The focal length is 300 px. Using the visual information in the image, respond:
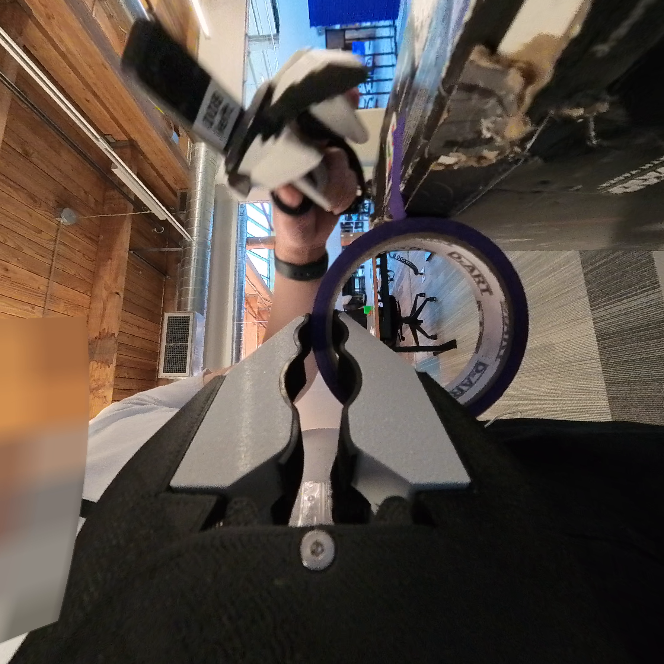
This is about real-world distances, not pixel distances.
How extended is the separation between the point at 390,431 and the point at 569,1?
7.9cm

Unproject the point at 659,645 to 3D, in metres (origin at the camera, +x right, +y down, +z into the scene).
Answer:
(0.201, 0.194, 0.184)

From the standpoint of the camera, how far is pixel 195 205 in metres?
3.510

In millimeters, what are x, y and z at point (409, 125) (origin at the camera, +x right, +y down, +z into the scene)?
(24, -65, 99)

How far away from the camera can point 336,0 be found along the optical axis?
437.5 cm

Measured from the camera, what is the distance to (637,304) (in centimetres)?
101.7

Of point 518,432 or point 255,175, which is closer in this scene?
point 255,175

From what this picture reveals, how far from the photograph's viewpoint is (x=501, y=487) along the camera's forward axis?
0.064 metres

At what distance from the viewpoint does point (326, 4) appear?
14.477 ft

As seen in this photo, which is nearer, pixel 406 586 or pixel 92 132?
pixel 406 586

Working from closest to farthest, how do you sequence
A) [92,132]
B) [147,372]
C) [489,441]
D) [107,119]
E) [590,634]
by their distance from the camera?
[590,634] < [489,441] < [92,132] < [107,119] < [147,372]

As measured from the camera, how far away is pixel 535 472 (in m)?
0.294

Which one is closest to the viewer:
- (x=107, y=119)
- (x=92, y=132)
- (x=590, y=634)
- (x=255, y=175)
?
(x=590, y=634)

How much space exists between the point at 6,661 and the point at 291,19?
24.150 feet

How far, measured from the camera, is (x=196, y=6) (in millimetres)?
3410

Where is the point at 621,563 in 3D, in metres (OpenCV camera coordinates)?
(0.207, 0.167, 0.216)

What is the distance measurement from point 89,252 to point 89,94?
146.6cm

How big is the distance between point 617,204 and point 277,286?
297mm

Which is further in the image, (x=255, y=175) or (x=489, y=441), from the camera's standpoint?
(x=255, y=175)

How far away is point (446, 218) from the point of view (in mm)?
131

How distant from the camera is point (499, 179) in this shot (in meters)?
0.097

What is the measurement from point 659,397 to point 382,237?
4.257 feet

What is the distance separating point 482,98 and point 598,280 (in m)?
1.475
